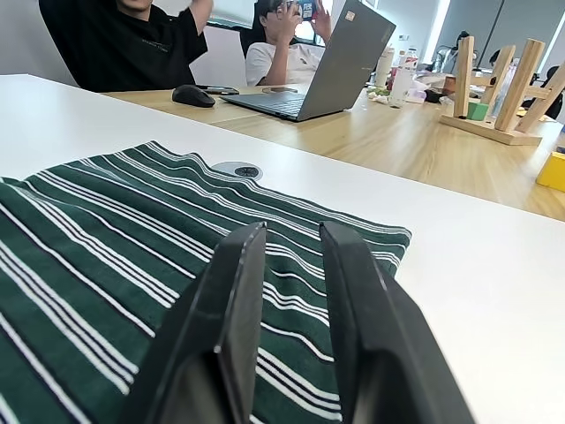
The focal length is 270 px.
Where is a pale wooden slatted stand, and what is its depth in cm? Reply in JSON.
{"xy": [516, 88], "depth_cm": 55.3}
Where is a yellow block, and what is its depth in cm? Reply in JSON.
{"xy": [552, 170], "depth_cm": 39.1}
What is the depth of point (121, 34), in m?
0.833
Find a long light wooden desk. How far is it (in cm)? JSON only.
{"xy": [424, 150], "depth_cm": 50.5}
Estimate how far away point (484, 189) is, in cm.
36.1
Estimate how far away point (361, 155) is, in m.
0.429
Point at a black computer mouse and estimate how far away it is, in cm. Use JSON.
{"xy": [192, 96], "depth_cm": 59.2}
